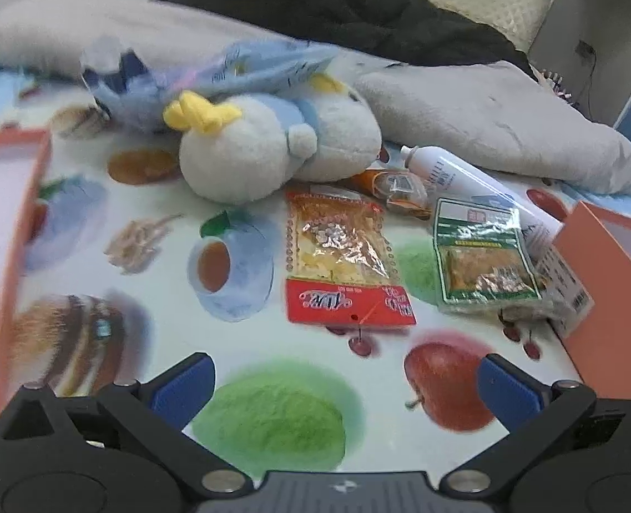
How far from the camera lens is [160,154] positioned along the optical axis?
1.350 ft

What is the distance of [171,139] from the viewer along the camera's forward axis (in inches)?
17.26

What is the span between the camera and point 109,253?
29.9cm

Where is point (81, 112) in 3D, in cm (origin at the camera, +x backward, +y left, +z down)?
(-43.4, 29.0, -17.5)

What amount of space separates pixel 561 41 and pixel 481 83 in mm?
1633

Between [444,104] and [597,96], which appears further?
[597,96]

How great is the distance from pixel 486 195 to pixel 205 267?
0.330 metres

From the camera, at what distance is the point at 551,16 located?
1.635 m

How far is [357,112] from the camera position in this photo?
0.401 m

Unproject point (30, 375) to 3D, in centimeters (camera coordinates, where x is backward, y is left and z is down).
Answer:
(-20.4, 17.6, 7.1)

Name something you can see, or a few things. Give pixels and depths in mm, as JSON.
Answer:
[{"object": "red-bottomed snack pack", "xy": [343, 260], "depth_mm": 368}, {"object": "small orange packet", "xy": [393, 187], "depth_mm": 417}, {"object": "fruit-print sheet", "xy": [287, 412], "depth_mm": 245}, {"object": "green-labelled snack pack", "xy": [484, 257], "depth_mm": 392}, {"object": "plush toy", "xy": [271, 146], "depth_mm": 331}]

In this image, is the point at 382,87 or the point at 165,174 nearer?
the point at 165,174

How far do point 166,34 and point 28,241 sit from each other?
0.373m

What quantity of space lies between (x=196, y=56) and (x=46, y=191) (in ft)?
0.869

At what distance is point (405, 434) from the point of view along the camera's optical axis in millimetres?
253

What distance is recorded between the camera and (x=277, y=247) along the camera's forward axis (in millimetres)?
359

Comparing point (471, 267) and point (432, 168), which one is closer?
point (471, 267)

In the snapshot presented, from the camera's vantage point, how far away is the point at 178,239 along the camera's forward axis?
1.087ft
